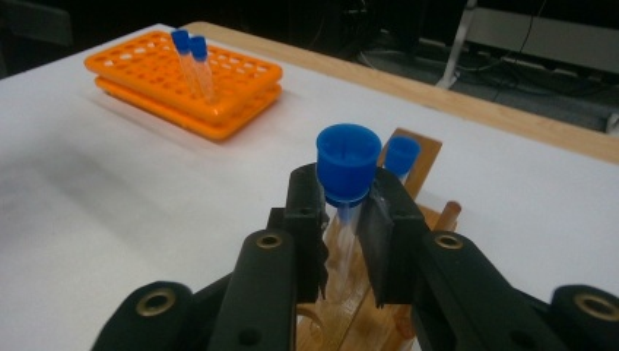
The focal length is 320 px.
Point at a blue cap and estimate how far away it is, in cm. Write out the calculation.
Location: (349, 146)
Edge pixels: (317, 165), (375, 165)
Size in pixels = 375 - 317 = 58 px
Real size ≈ 1.2 cm
Depth = focal length · real size / size in pixels = 320 · 1.2 / 58 = 6.6 cm
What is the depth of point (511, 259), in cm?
25.4
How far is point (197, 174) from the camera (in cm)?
32.6
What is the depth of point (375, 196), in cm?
8.1
